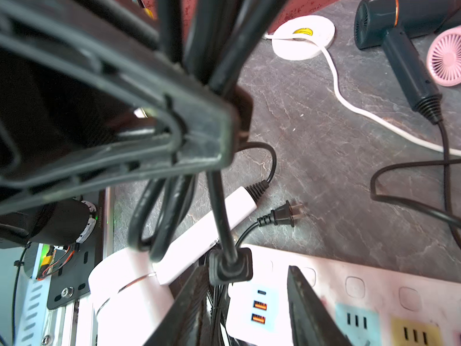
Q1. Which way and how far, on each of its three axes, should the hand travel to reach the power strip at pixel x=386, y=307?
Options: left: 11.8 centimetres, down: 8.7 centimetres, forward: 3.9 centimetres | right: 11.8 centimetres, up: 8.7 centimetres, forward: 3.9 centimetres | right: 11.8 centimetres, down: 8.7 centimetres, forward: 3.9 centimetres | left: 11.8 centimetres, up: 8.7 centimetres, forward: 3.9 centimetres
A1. right: 11.8 centimetres, down: 8.7 centimetres, forward: 3.9 centimetres

